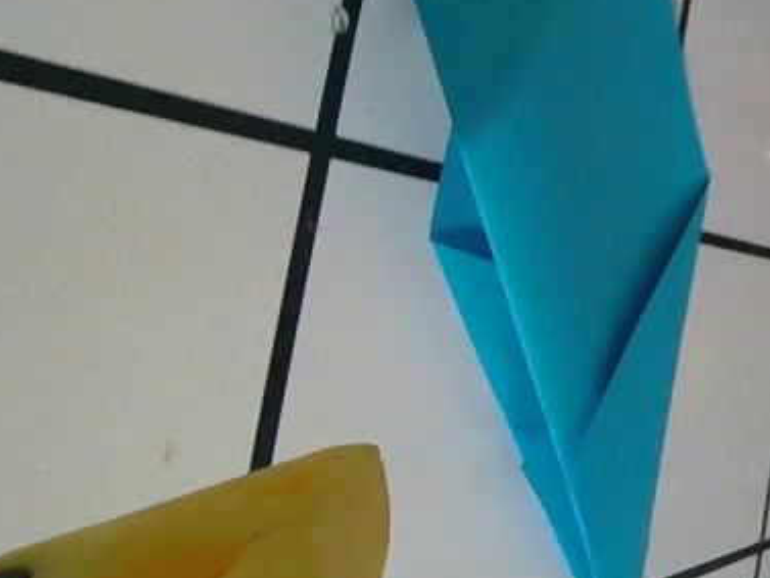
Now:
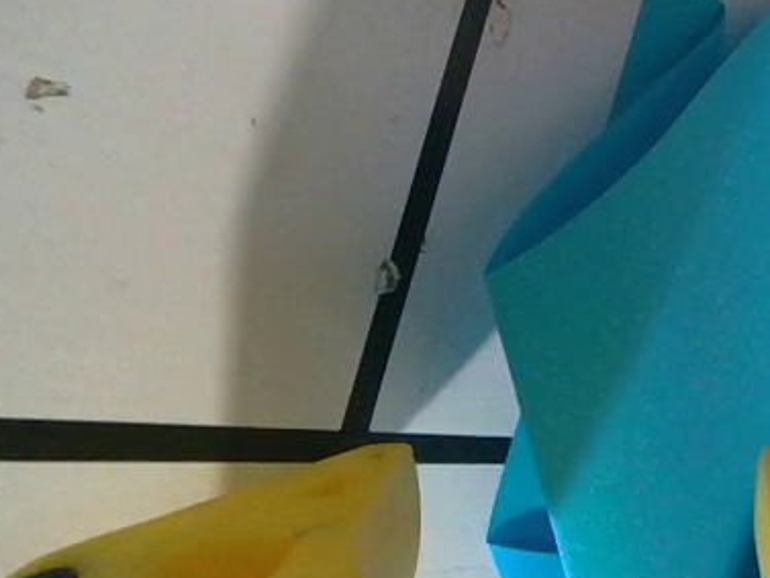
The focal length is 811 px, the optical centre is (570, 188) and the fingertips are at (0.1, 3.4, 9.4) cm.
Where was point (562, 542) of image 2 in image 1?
[496, 247]
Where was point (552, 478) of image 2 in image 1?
[471, 152]
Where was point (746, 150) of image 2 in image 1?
out of view
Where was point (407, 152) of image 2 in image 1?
out of view
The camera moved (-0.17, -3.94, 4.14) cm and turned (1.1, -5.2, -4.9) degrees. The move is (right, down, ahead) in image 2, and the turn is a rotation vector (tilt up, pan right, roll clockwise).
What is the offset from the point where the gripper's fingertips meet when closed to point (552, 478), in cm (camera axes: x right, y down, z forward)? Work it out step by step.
In image 1: (471, 152)
Lens distortion: small
With the camera's turn undone = (471, 152) rotated by (-1.1, 5.2, 4.9) degrees = (548, 163)
Shift in y = 163 - 478 = -315 px
Pixels from centre = 163 - 188 = -25 px
Depth = (focal length × move down - pixels from centre × move ahead) / shift = (811 × (-3.94) - (-25) × 4.14) / (-315) = (-3195.34 - (-103.5)) / (-315) = -3091.84 / (-315) = 9.8 cm
Right of the camera = (x - centre x) × depth / focal length = (552 - 570) × 9.8 / 811 = -0.2 cm
Down from the camera = (y - centre y) × depth / focal length = (478 - 188) × 9.8 / 811 = 3.5 cm
From the fingertips = (right, down, depth) - fingertips = (-0.2, 3.5, 9.8) - (0.1, 3.4, 9.4) = (-0.3, 0.1, 0.4) cm
Between the fingers? yes
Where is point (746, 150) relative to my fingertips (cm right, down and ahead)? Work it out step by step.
In image 1: out of view, so can't triangulate
Depth ≈ 13.3 cm
Right of the camera = (x - centre x) × depth / focal length = (746 - 570) × 13.3 / 811 = 2.9 cm
Down from the camera = (y - centre y) × depth / focal length = (150 - 188) × 13.3 / 811 = -0.6 cm
From the fingertips = (right, down, depth) - fingertips = (2.9, -0.6, 13.3) - (0.1, 3.4, 9.4) = (2.8, -4.0, 3.9) cm
Between the fingers? no
